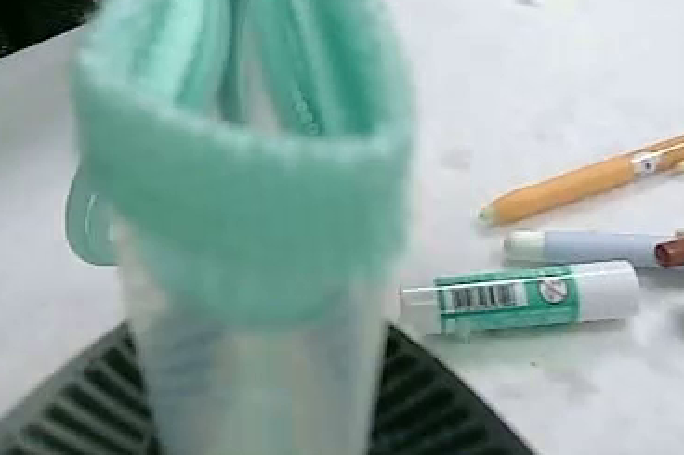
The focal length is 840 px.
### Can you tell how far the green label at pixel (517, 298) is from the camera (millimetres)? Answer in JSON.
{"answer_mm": 291}

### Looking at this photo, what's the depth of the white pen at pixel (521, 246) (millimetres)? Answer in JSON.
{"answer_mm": 318}

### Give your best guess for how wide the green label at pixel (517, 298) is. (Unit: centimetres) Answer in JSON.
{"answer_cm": 2}

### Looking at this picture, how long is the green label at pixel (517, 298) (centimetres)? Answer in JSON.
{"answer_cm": 5}

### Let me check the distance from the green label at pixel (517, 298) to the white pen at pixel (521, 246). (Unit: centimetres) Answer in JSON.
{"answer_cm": 3}

